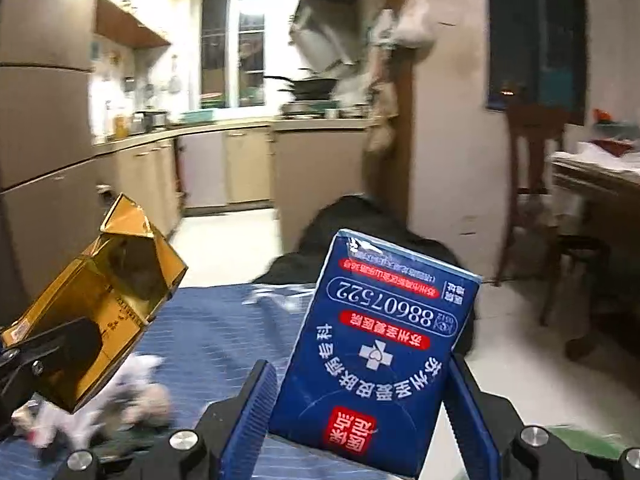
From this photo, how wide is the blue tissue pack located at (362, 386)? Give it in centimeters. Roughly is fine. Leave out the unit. 4
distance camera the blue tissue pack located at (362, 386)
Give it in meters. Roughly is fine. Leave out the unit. 0.10
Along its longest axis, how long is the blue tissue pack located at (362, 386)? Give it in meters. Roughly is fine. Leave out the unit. 0.07
